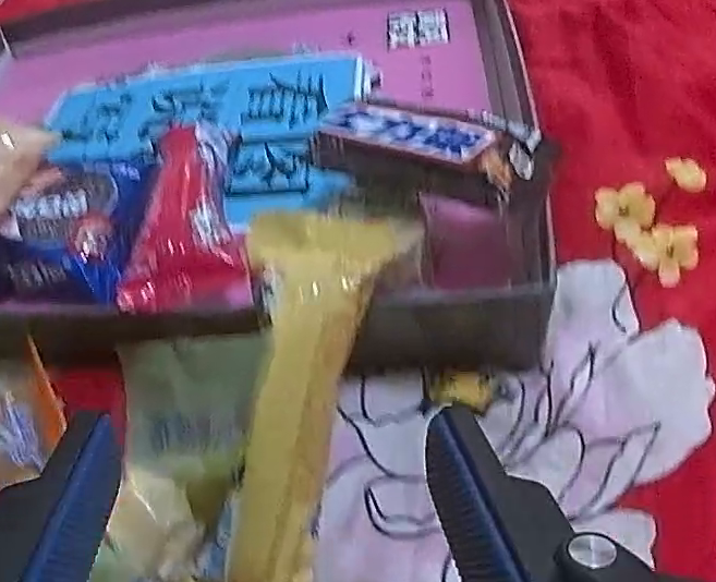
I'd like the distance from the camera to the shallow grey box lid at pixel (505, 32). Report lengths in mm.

269 mm.

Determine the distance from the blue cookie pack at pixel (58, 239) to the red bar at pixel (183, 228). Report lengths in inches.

2.5 in.

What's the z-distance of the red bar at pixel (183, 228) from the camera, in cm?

19.8 cm.

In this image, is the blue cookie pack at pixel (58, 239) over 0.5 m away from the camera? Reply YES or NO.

NO.

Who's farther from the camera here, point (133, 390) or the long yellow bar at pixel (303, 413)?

Point (133, 390).

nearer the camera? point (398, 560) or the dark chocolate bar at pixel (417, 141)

Point (398, 560).

